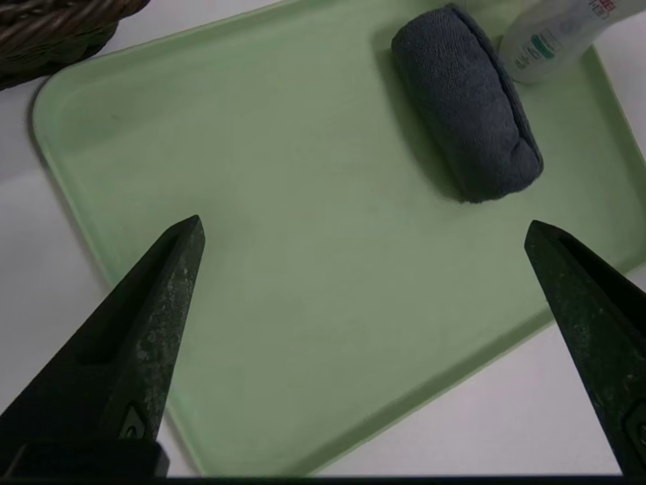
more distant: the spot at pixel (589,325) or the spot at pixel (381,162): the spot at pixel (381,162)
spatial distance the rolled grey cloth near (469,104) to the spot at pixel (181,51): 177 millimeters
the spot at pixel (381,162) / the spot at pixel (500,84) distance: 86 millimeters
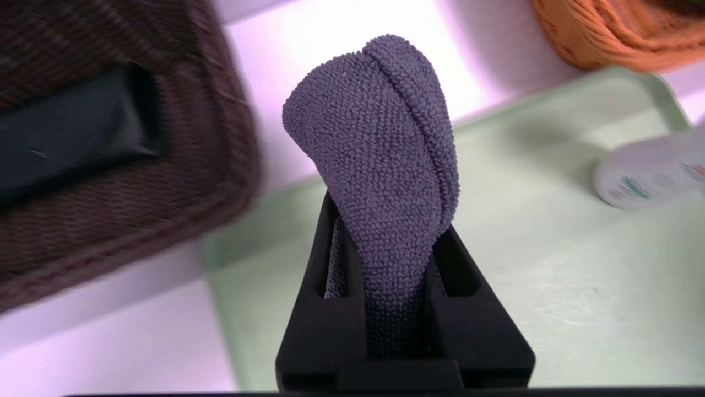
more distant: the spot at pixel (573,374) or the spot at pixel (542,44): the spot at pixel (542,44)
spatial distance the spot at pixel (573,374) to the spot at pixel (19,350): 438 millimeters
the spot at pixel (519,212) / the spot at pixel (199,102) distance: 274 millimeters
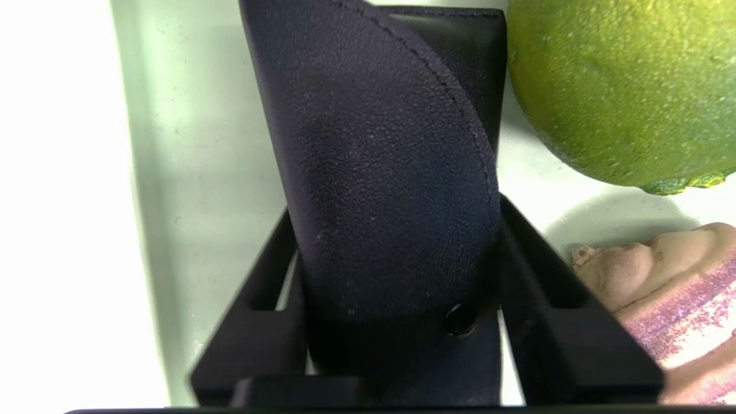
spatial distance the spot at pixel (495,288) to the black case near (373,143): 55 millimeters
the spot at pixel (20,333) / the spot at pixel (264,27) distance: 165 millimeters
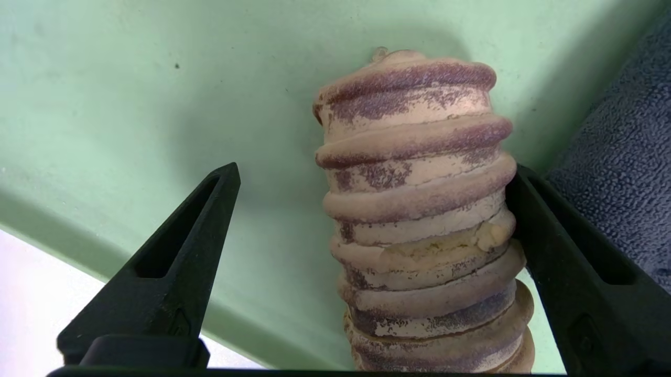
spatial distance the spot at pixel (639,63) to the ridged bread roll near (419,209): 91 millimeters
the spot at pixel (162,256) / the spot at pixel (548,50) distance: 145 millimeters
